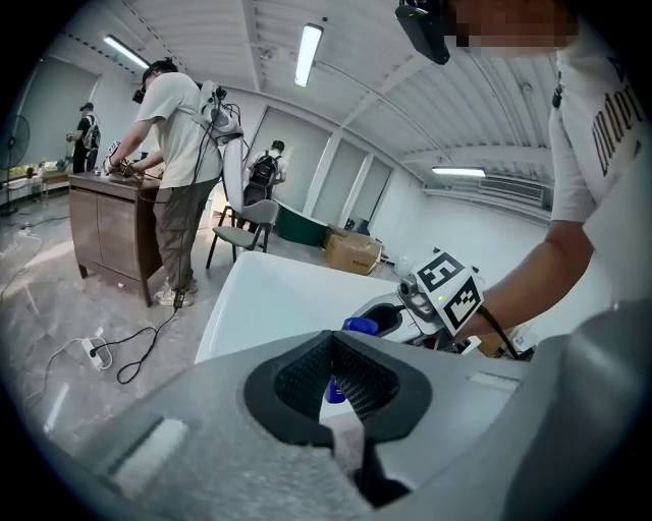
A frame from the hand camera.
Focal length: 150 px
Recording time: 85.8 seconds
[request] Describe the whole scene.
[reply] A wide-angle view looks past a gripper with dark, textured jaws into a room with white walls and a ribbed white ceiling. A person on the right reaches over a white surface with a device carrying black-and-white square markers, while others wearing backpack-like gear stand further back. There is also a wooden desk, a chair, a cardboard box and cables on the shiny grey floor.
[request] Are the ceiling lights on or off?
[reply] On
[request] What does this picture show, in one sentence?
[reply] It shows a gripper's view of a large indoor workspace where several people wearing gear are standing and working at different spots.
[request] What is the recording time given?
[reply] 85.8 seconds
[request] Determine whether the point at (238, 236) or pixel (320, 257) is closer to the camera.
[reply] the point at (238, 236)
